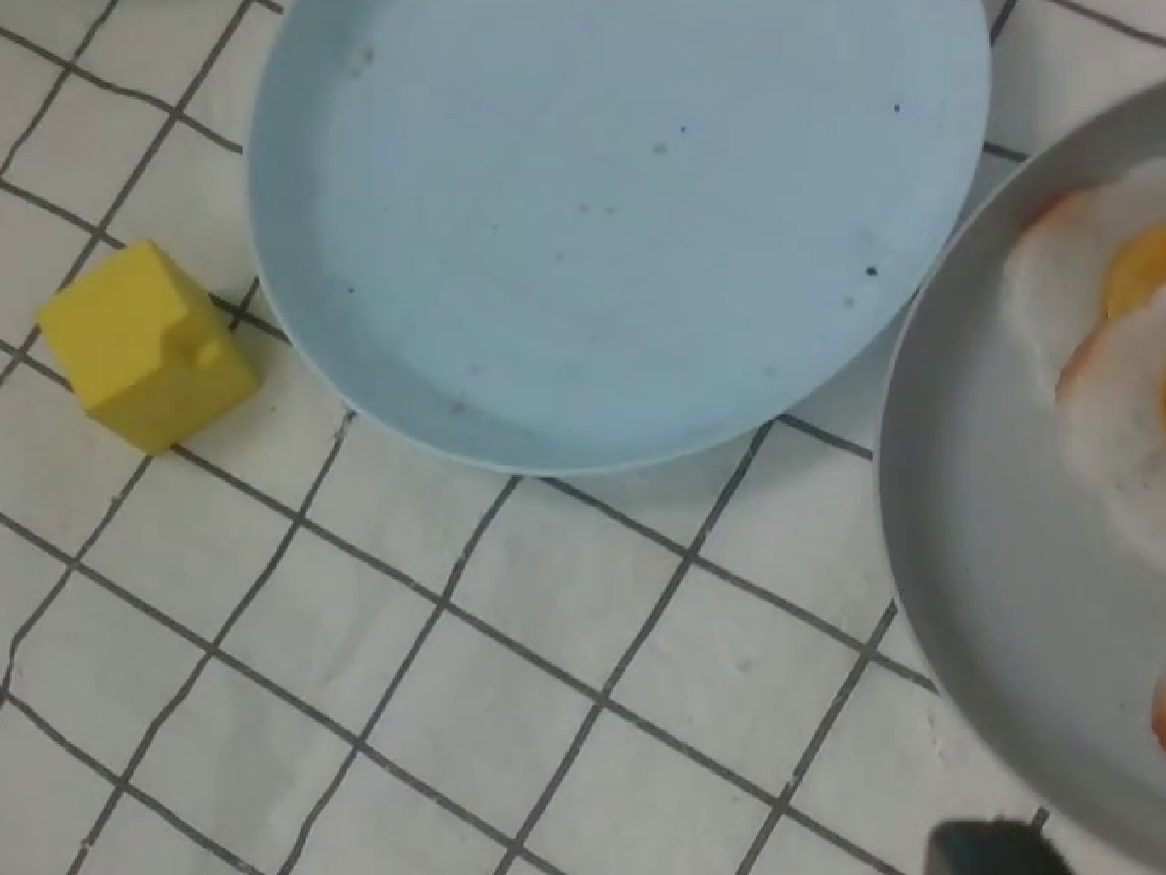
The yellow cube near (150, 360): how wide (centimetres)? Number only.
4.0
